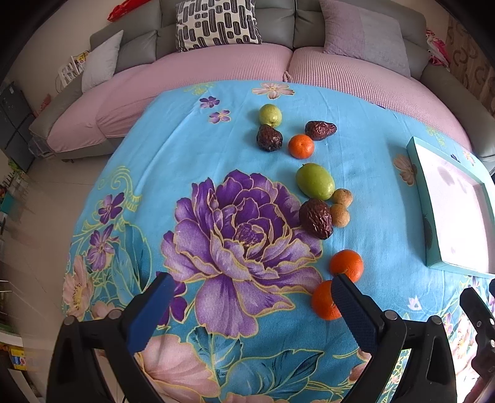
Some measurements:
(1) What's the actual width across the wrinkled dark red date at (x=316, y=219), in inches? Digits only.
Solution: 1.3
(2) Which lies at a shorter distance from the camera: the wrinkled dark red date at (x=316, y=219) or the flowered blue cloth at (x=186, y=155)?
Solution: wrinkled dark red date
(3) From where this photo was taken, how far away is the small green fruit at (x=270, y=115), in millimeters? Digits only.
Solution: 266
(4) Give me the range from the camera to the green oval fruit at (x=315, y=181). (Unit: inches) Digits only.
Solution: 8.0
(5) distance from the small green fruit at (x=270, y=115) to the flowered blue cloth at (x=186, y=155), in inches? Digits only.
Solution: 5.7
